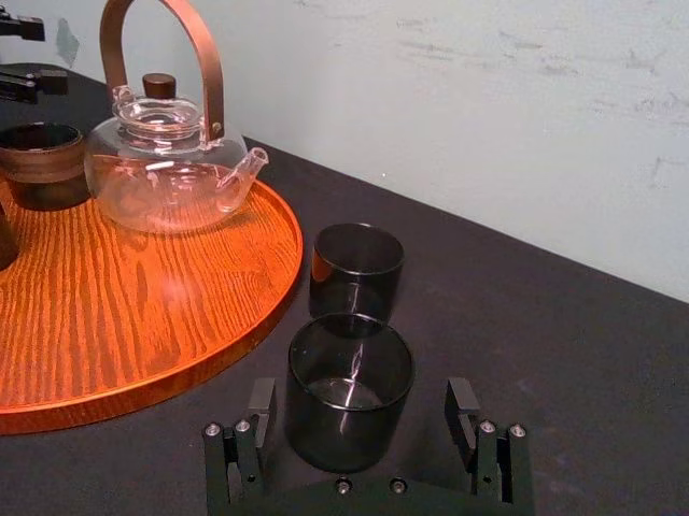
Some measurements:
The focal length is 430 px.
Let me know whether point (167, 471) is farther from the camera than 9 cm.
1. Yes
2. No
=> 1.
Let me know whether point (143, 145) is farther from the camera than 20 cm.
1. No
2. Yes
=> 2.
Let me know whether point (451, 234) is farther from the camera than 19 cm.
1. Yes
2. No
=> 1.
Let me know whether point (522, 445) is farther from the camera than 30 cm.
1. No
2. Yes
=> 1.
